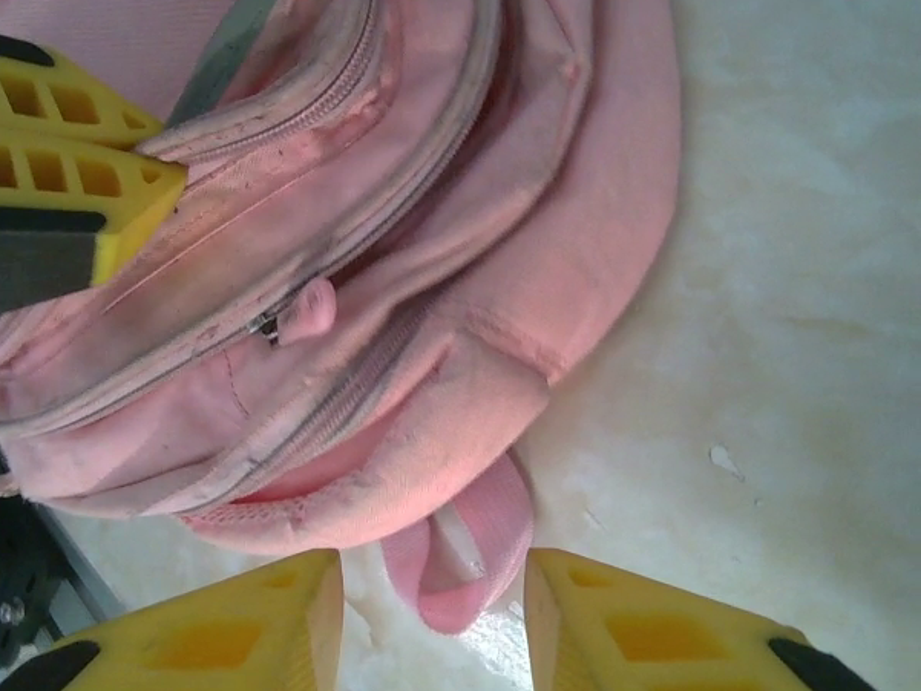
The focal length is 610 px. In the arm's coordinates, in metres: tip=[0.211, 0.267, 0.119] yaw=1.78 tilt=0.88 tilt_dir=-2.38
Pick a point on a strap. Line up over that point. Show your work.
Strap: at (452, 563)
Spot straight below the gripper: (626, 545)
Gap right in the picture ≈ -0.060 m
Gap up in the picture ≈ -0.007 m
Picture right, in the arm's axes = (cos(yaw), sin(yaw)) = (cos(1.78), sin(1.78)) = (-0.208, 0.978)
Picture up, in the arm's axes = (-sin(yaw), cos(yaw)) = (-0.978, -0.208)
Move = gap right × picture right + gap up × picture up = -0.060 × (-0.208, 0.978) + (-0.007) × (-0.978, -0.208) = (0.019, -0.057) m
New position = tip + move = (0.211, 0.267) + (0.019, -0.057) = (0.230, 0.210) m
Distance to move = √(0.019² + (-0.057)²) = 0.060 m
Lined up before the move (within 0.02 m)? 0.060 ≥ 0.02, so no
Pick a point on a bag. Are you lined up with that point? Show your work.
Bag: at (422, 215)
Spot straight below the gripper: (626, 545)
Gap right in the picture ≈ -0.034 m
Gap up in the picture ≈ 0.092 m
Picture right, in the arm's axes = (cos(yaw), sin(yaw)) = (cos(1.78), sin(1.78)) = (-0.208, 0.978)
Picture up, in the arm's axes = (-sin(yaw), cos(yaw)) = (-0.978, -0.208)
Move = gap right × picture right + gap up × picture up = -0.034 × (-0.208, 0.978) + 0.092 × (-0.978, -0.208) = (-0.083, -0.052) m
New position = tip + move = (0.211, 0.267) + (-0.083, -0.052) = (0.128, 0.215) m
Distance to move = √((-0.083)² + (-0.052)²) = 0.098 m
Lined up (within 0.02 m)? 0.098 ≥ 0.02, so no
